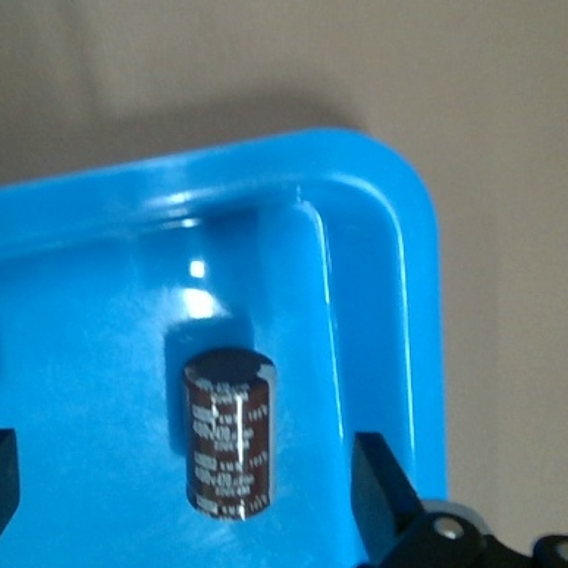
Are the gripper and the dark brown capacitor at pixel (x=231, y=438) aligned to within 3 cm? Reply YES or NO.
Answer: YES
